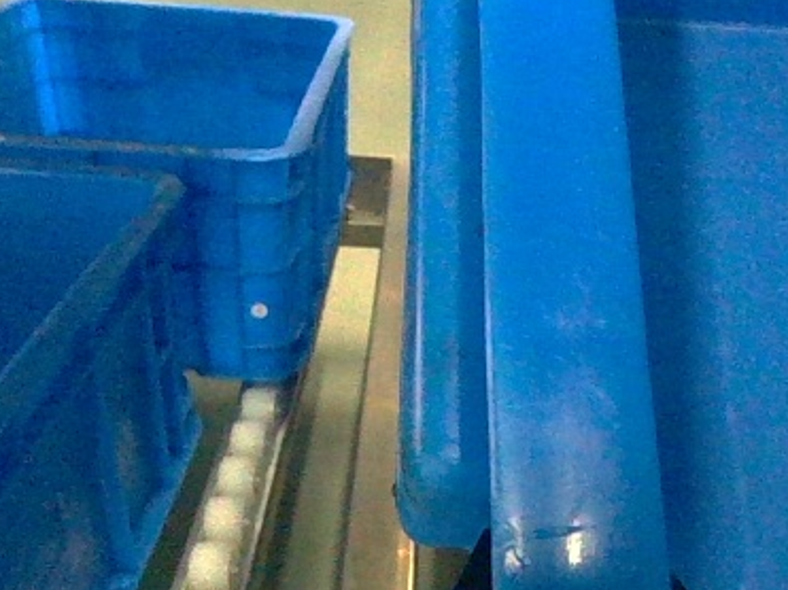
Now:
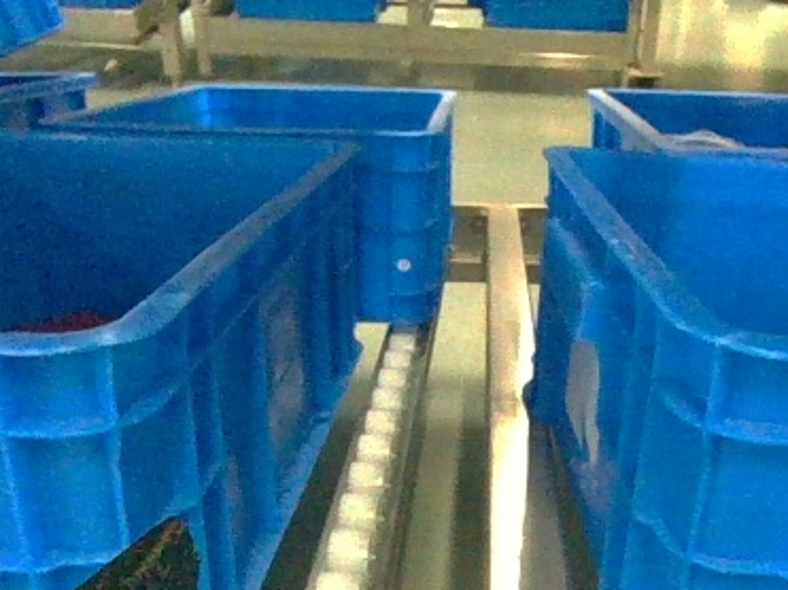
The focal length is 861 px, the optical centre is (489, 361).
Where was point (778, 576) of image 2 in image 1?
out of view
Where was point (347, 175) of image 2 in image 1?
[159, 240]
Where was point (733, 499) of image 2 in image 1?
out of view
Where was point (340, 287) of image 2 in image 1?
[154, 390]
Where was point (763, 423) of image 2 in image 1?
out of view
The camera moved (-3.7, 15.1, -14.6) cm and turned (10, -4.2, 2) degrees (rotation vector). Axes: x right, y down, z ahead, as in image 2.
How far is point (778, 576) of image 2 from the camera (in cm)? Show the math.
Match in image 1: out of view, so can't triangulate
Depth by eye: about 26.3 cm
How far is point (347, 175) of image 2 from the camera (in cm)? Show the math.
Match in image 1: (159, 240)
Lens distortion: small
Without the rotation = (159, 240) rotated by (-10, 4.2, -2) degrees = (231, 402)
Shift in y = 402 - 175 = 227 px
Pixels from centre = 402 - 361 = 41 px
Depth = (focal length * move down - pixels from centre * move ahead) / shift = (861 * 15.1 - 41 * (-14.6)) / 227 = (13001.1 - (-598.6)) / 227 = 13599.7 / 227 = 59.9 cm
